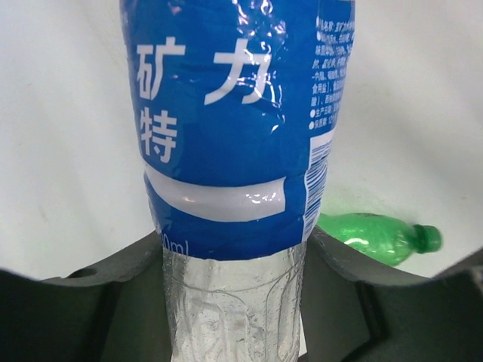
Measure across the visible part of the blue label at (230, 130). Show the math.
Actual size ~ 5.4 cm
Edge pixels: (136, 130), (333, 130)
Apparent size = 333 - 136 = 197 px
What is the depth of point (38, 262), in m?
0.39
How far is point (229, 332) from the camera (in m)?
0.10
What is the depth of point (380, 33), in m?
0.39
